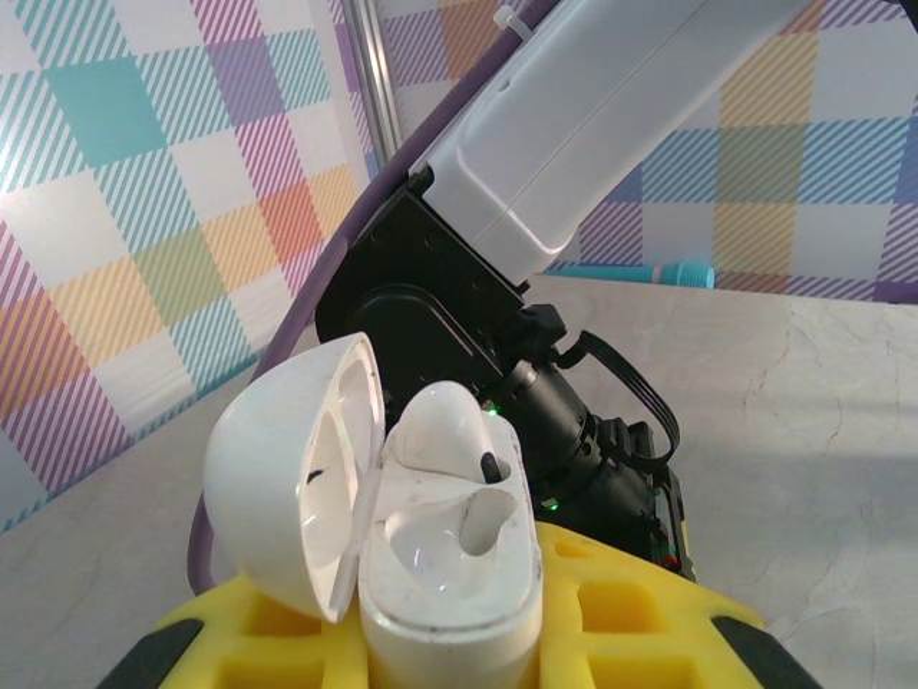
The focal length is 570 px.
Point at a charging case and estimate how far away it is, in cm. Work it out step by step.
Position in the image: (326, 508)
Endpoints: (244, 390), (538, 633)
Span in the image = √((538 − 244)² + (633 − 390)²) = 381 px
True span ≈ 4.3 cm
Depth = focal length × true span / span in the image = 570 × 4.3 / 381 = 6.4 cm
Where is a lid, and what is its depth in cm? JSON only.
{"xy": [294, 448], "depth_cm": 5.7}
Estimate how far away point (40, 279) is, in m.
0.517
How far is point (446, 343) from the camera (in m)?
0.187
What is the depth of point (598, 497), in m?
0.247
